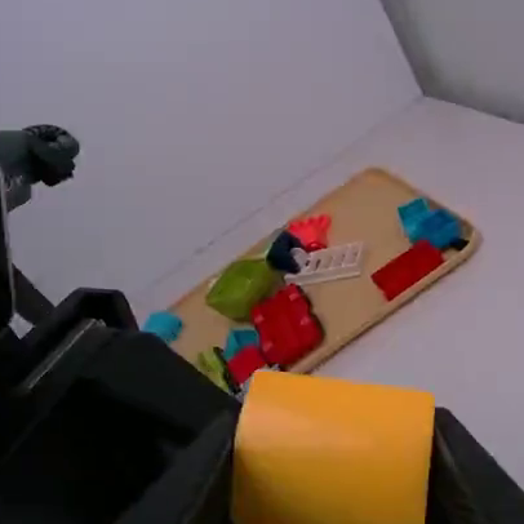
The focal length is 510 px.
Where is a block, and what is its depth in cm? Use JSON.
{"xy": [332, 461], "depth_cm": 7.9}
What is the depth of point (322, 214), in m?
0.654
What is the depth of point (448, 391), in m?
0.376
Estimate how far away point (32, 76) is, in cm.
64.0
